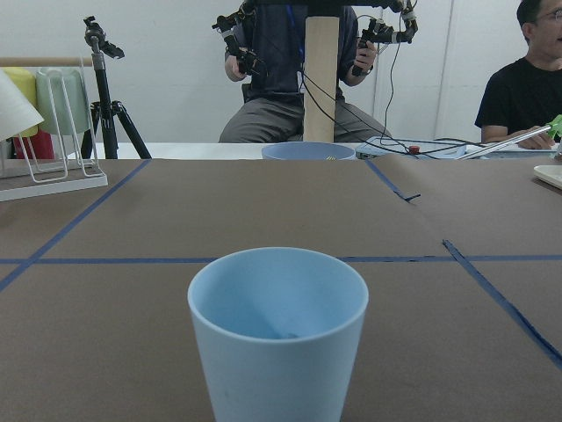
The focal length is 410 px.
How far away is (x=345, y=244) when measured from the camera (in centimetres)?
41.6

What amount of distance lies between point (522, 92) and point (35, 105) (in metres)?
1.73

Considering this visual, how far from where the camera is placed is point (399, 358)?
0.855 feet

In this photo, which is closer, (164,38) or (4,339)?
(4,339)

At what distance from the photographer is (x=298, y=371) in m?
0.14

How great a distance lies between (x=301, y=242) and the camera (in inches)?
16.62

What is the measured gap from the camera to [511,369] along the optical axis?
0.25m

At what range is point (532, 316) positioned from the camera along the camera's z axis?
0.995 ft

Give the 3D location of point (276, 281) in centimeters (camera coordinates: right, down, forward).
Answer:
(-0.3, 3.5, 21.0)

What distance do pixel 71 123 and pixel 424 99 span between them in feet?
7.91

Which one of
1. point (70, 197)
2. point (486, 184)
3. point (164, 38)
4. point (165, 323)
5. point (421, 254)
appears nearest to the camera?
point (165, 323)

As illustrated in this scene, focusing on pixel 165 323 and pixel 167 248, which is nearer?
pixel 165 323

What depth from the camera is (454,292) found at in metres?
0.33

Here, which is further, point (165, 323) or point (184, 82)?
point (184, 82)

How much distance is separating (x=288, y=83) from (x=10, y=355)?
60.17 inches

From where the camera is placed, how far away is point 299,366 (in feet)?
0.47

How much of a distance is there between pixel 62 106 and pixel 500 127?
5.295 ft

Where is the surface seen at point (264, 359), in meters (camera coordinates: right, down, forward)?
(-0.006, 0.051, 0.142)

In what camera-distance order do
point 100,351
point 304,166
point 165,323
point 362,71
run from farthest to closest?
point 362,71, point 304,166, point 165,323, point 100,351

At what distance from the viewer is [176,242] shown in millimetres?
420

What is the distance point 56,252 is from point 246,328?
0.894 ft

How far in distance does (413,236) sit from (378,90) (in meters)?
2.30

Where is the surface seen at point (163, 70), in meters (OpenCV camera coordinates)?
(-0.697, -0.844, 2.419)
